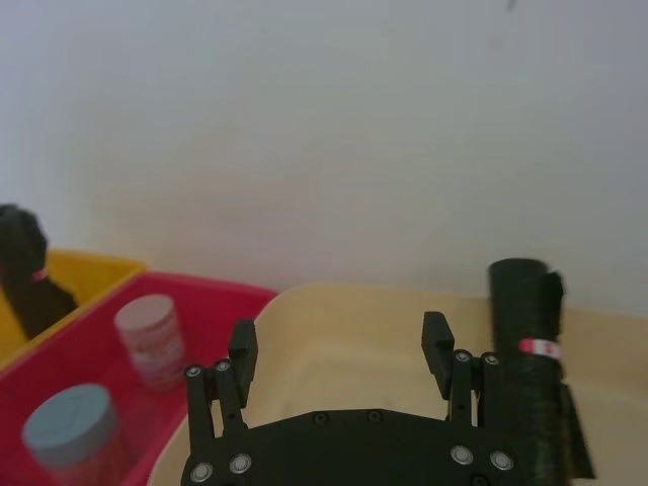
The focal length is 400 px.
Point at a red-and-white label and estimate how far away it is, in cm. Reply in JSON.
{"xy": [539, 347], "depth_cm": 28.0}
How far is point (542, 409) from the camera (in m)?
0.253
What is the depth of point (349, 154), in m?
0.391
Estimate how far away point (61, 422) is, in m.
0.252
